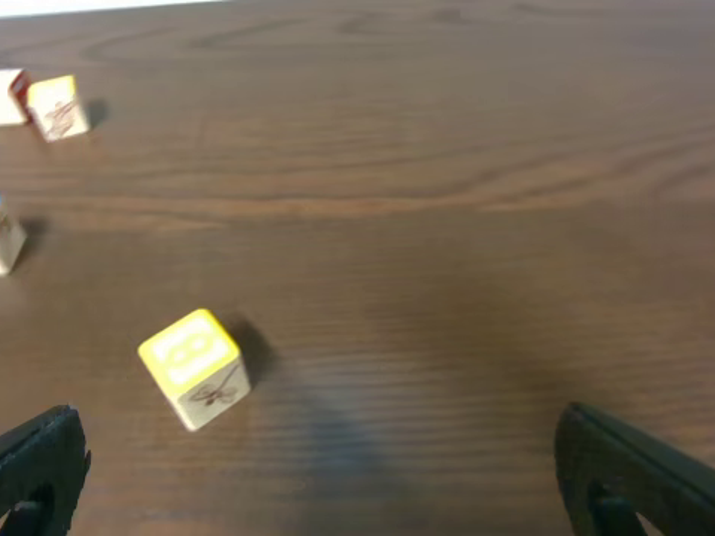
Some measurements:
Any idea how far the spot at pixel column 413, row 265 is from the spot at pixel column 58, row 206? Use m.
0.214 m.
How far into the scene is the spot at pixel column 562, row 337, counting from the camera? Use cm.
22.3 cm.
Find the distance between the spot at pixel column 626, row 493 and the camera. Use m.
0.076 m.
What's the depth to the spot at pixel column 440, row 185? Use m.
0.293 m.
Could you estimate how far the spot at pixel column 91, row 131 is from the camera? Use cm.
33.0 cm.
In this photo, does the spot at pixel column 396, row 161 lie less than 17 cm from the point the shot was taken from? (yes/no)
No.
